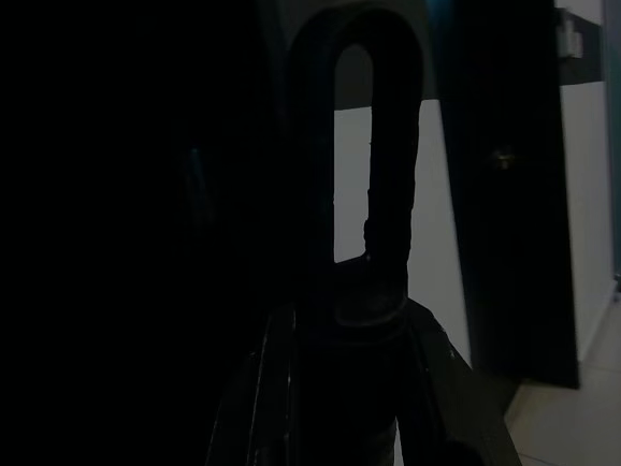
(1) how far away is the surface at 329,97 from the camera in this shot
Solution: about 6.6 cm
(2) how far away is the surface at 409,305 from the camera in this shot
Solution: about 8.4 cm
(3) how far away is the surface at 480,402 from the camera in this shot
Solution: about 7.1 cm
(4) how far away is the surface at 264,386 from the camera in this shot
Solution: about 7.1 cm
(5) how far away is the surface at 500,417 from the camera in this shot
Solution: about 7.0 cm
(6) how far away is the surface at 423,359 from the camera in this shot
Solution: about 7.5 cm
